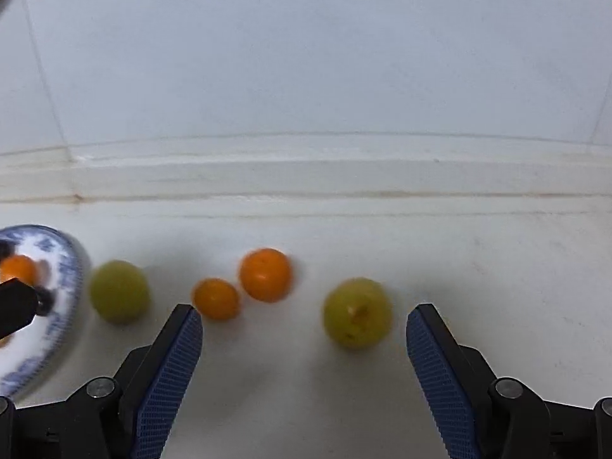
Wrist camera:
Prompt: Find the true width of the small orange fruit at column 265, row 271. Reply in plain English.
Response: The small orange fruit at column 265, row 271: about 3.9 centimetres.

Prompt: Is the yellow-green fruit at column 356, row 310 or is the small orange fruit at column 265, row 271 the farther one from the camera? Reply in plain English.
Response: The small orange fruit is further.

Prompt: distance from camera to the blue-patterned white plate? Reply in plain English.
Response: Somewhere near 22.1 centimetres.

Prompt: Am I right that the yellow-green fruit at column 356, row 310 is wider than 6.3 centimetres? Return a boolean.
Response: false

